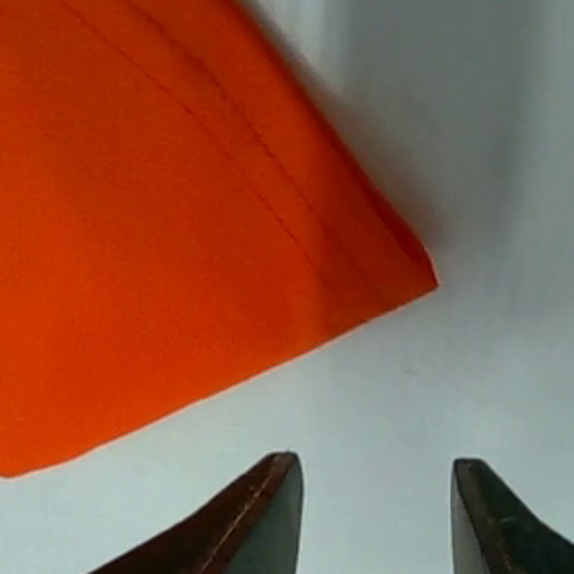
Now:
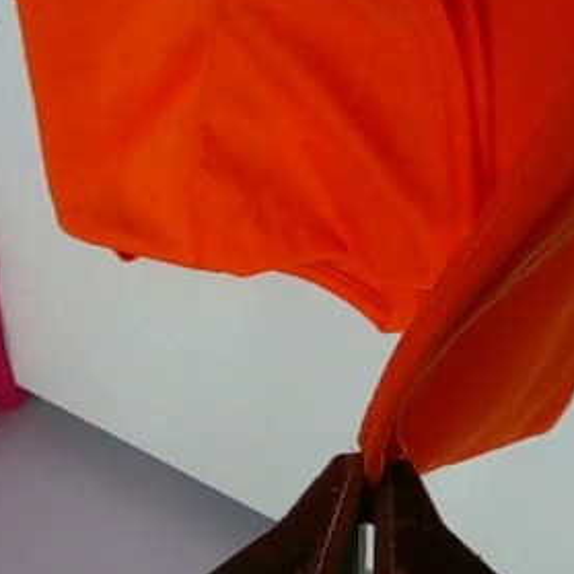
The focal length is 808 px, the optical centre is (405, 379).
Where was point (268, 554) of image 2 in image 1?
on the gripper
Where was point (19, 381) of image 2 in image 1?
out of view
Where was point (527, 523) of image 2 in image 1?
out of view
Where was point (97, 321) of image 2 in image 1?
out of view
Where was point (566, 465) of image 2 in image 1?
out of view
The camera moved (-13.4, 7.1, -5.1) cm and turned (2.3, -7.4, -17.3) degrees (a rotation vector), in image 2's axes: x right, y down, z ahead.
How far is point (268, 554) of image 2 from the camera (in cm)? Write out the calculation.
Same point in image 1: it moves with the camera, so can't triangulate
Depth by eye ~ 9.7 cm
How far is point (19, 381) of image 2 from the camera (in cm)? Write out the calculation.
Same point in image 1: out of view, so can't triangulate
Depth by eye ~ 53.4 cm
